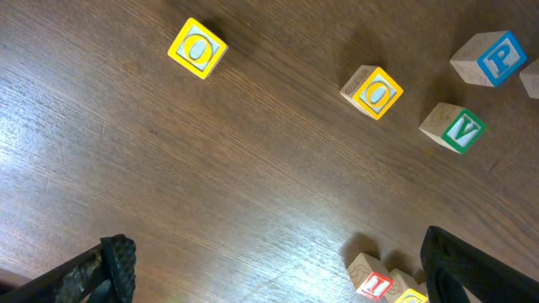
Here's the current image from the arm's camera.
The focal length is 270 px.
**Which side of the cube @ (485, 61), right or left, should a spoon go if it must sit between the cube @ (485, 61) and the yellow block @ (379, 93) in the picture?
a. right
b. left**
b.

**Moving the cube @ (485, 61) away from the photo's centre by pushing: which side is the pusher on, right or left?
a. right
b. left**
b.

